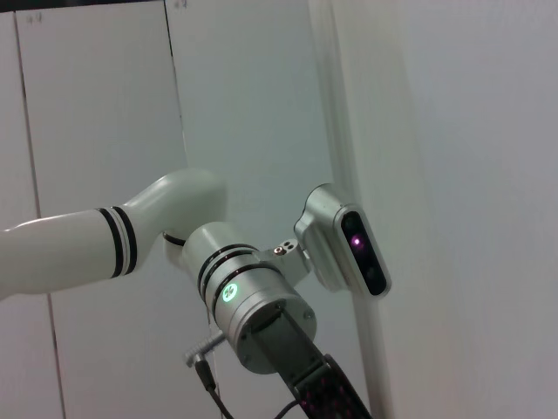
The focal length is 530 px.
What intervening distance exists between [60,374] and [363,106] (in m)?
0.974

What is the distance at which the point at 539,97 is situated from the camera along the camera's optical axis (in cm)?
58.2

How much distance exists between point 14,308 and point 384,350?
0.902 metres

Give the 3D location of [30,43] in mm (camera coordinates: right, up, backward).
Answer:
(-651, 430, -1361)

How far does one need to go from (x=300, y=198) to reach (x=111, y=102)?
544mm

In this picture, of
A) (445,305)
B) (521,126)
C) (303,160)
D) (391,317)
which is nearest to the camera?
(521,126)

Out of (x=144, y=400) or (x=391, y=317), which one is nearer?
(x=391, y=317)

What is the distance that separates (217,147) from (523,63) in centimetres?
85.9

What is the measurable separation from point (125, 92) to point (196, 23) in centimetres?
25.8

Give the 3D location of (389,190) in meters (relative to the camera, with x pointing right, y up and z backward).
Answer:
(0.204, 0.041, -1.033)

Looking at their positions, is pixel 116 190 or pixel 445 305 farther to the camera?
pixel 116 190

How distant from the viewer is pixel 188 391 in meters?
1.322

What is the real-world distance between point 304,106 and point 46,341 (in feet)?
2.836

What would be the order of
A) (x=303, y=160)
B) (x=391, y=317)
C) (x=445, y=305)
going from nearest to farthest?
(x=445, y=305)
(x=391, y=317)
(x=303, y=160)

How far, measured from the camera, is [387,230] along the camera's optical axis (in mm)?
1072

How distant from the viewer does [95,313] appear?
1.326 meters

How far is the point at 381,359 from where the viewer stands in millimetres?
1215

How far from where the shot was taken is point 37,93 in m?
1.348

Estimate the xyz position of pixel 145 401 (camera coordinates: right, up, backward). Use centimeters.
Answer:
(-34.8, -47.1, -132.4)

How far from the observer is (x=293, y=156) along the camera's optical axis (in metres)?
1.313

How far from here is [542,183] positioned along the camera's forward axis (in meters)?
0.596

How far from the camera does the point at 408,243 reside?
3.197 feet

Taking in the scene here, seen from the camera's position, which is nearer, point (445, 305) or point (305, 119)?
point (445, 305)
